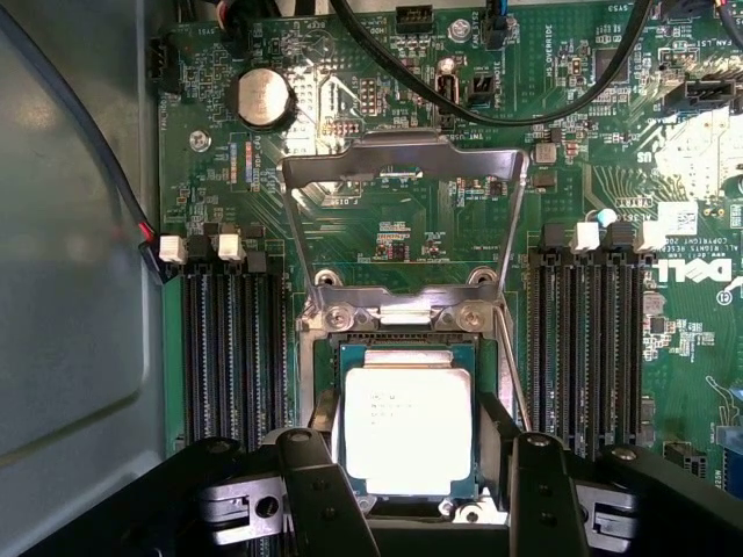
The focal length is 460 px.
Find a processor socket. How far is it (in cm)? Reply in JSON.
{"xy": [323, 349], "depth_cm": 16.6}
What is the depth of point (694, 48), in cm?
15.4
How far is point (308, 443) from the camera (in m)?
0.103
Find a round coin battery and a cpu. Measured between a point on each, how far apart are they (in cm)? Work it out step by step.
Round coin battery: at (262, 96), depth ~ 16.1 cm
Cpu: at (410, 424), depth ~ 14.7 cm
Gap across the image ~ 12.2 cm
Depth gap = 16.1 - 14.7 = 1.4 cm
Straight-line distance = sqrt(gap across the image**2 + depth gap**2) = sqrt(12.2**2 + 1.4**2) = 12.3 cm
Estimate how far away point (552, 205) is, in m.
0.159
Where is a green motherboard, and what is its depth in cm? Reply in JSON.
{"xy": [408, 238], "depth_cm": 16.4}
